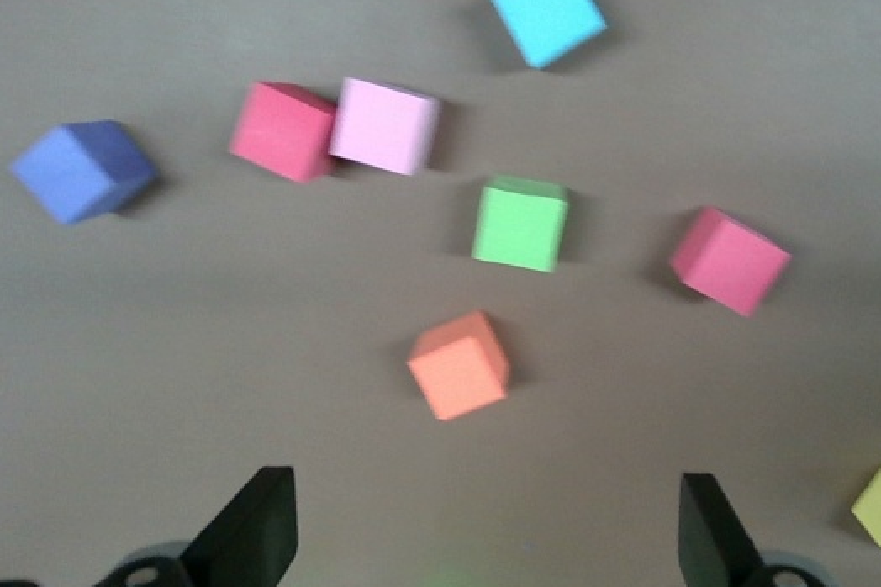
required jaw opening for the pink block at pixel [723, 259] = 80 millimeters
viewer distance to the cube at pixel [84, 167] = 513 millimeters
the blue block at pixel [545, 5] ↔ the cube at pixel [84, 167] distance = 384 millimeters
